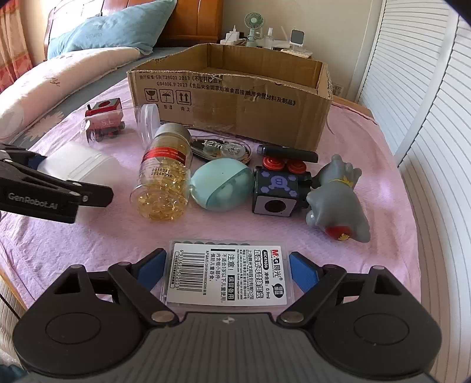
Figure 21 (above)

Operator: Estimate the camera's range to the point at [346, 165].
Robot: 16.8cm.
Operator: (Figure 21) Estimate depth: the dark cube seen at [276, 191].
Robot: 16.6cm.
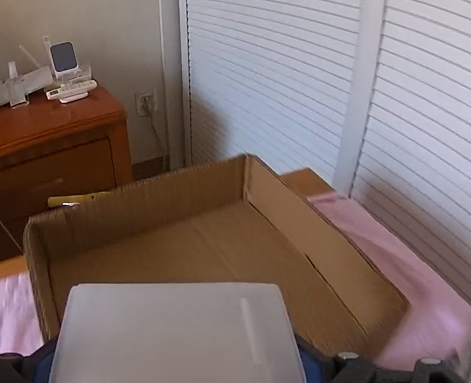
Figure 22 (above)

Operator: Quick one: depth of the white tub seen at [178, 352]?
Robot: 10.3cm.
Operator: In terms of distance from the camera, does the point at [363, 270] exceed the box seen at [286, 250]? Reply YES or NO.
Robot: NO.
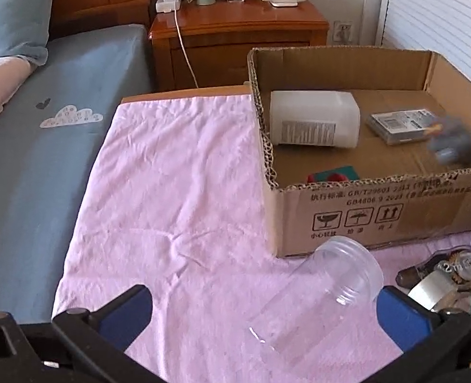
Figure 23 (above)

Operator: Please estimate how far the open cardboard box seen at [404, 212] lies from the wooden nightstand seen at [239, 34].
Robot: 75.0cm.
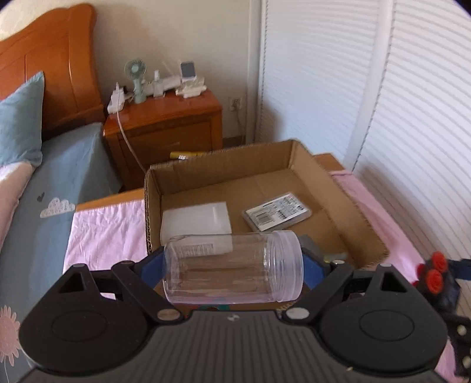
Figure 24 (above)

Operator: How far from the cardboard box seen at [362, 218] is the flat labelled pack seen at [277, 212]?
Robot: 11.7cm.
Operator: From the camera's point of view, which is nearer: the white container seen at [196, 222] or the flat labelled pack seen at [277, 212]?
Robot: The white container.
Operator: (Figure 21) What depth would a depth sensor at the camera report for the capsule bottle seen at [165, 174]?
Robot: 15.4cm.
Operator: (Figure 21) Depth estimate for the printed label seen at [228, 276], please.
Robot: 14.1cm.
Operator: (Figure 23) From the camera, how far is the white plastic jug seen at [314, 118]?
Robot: 30.9cm.
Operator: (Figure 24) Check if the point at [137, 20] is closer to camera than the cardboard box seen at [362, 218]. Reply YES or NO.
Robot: NO.
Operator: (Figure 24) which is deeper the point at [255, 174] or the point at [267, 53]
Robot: The point at [267, 53].
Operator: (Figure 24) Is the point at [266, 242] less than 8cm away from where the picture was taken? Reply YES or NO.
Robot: NO.
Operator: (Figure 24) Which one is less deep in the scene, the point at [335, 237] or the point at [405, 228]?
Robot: The point at [335, 237].
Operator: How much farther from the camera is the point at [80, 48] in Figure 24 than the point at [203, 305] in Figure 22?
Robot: 46.4cm.
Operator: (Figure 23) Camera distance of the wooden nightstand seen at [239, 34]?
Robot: 85.6cm.
